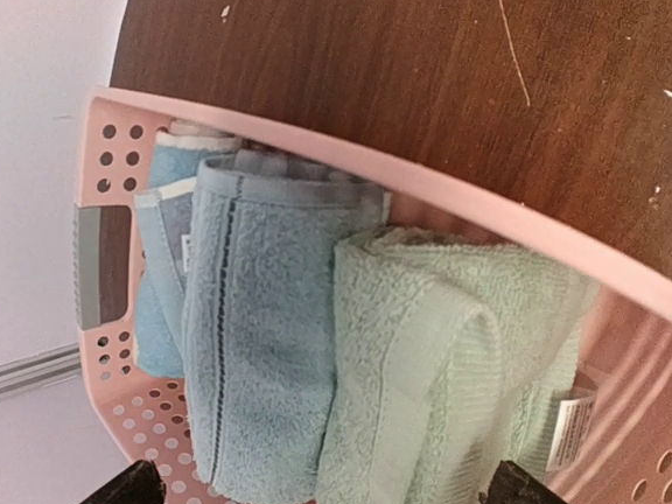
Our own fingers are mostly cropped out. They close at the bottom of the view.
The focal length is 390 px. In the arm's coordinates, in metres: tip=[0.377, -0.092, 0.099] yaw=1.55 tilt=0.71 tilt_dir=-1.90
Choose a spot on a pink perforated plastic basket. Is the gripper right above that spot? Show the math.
Pink perforated plastic basket: pixel (627, 474)
Spot straight below the gripper: (378, 445)
Gap right in the picture ≈ 0.085 m
Gap up in the picture ≈ -0.026 m
Picture right, in the arm's axes = (cos(yaw), sin(yaw)) = (cos(1.55), sin(1.55)) = (0.021, 1.000)
Picture up, in the arm's axes = (-sin(yaw), cos(yaw)) = (-1.000, 0.021)
Move = gap right × picture right + gap up × picture up = 0.085 × (0.021, 1.000) + (-0.026) × (-1.000, 0.021) = (0.028, 0.084) m
Target = tip + move = (0.377, -0.092) + (0.028, 0.084) = (0.405, -0.008) m
Distance to move = √(0.028² + 0.084²) = 0.089 m
Lined up (within 0.02 m)? 0.089 ≥ 0.02, so no
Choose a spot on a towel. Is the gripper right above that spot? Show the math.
Towel: pixel (457, 334)
Spot straight below the gripper: (378, 445)
Gap right in the picture ≈ 0.021 m
Gap up in the picture ≈ 0.041 m
Picture right, in the arm's axes = (cos(yaw), sin(yaw)) = (cos(1.55), sin(1.55)) = (0.021, 1.000)
Picture up, in the arm's axes = (-sin(yaw), cos(yaw)) = (-1.000, 0.021)
Move = gap right × picture right + gap up × picture up = 0.021 × (0.021, 1.000) + 0.041 × (-1.000, 0.021) = (-0.041, 0.022) m
Target = tip + move = (0.377, -0.092) + (-0.041, 0.022) = (0.336, -0.070) m
Distance to move = √((-0.041)² + 0.022²) = 0.047 m
Lined up (within 0.02 m)? 0.047 ≥ 0.02, so no
